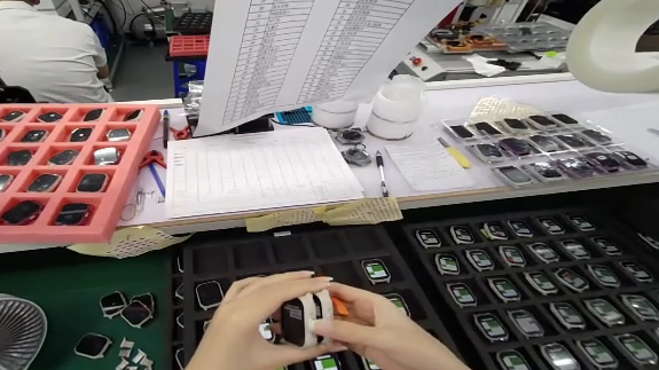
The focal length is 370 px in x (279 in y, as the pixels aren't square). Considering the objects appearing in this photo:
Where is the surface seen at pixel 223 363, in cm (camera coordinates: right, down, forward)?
(-7.9, 17.1, 28.2)

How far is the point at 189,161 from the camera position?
591 mm

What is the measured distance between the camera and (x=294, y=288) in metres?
0.31

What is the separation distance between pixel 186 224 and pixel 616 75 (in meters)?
0.52

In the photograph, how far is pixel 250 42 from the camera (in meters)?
0.21

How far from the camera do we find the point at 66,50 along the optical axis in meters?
1.02

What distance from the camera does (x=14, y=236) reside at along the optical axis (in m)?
0.43

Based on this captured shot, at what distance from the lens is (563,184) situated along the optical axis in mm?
680

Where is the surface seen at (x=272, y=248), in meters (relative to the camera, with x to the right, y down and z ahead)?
(-0.104, 0.149, 0.667)

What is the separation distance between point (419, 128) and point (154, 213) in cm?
52.5

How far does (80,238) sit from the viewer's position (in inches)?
17.42

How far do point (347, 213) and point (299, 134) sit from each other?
21.9 cm

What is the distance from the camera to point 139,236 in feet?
1.74

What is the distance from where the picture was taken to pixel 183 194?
0.54 meters

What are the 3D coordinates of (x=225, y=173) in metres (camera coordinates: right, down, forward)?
(-0.170, -0.024, 0.580)

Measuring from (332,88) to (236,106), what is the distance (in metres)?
0.12

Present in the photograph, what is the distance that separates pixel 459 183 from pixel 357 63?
1.290 ft
